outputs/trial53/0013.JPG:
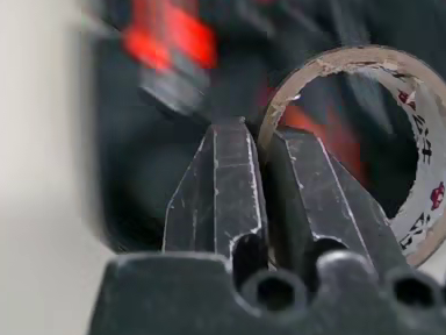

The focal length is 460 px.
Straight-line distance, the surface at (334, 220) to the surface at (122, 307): 3cm.
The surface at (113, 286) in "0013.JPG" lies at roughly 6cm from the camera.
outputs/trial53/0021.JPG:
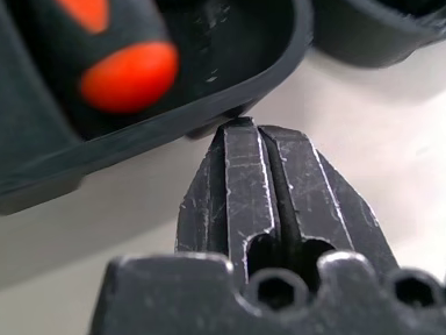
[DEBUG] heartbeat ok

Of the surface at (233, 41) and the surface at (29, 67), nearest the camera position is the surface at (29, 67).
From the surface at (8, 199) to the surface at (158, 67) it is 4cm.
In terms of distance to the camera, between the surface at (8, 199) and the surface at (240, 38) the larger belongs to the surface at (240, 38).
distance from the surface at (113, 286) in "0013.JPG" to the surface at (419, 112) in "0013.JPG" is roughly 9cm
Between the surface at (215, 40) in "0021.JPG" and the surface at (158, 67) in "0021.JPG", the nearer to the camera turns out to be the surface at (158, 67) in "0021.JPG".
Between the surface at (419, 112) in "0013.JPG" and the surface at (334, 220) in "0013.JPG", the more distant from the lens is the surface at (419, 112) in "0013.JPG".
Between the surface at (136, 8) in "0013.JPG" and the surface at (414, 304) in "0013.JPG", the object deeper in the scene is the surface at (136, 8) in "0013.JPG".
